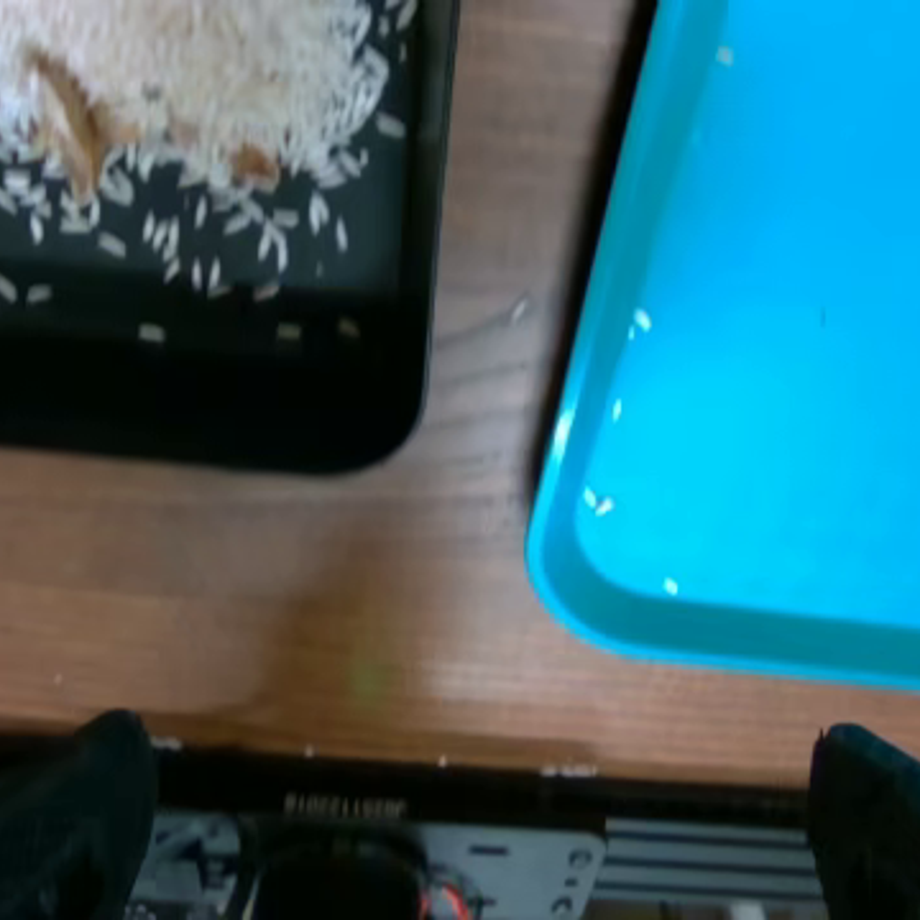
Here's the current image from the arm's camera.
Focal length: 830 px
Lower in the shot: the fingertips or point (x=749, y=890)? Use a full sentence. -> Point (x=749, y=890) is lower in the shot.
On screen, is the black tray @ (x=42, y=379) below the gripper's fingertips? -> No.
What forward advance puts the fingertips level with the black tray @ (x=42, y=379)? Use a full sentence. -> Along the gripper's pointing direction, the black tray @ (x=42, y=379) lies ahead of the fingertips by 5.2 in.
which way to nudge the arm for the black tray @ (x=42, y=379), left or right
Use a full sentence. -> Relative to the end effector, the black tray @ (x=42, y=379) falls on the left.
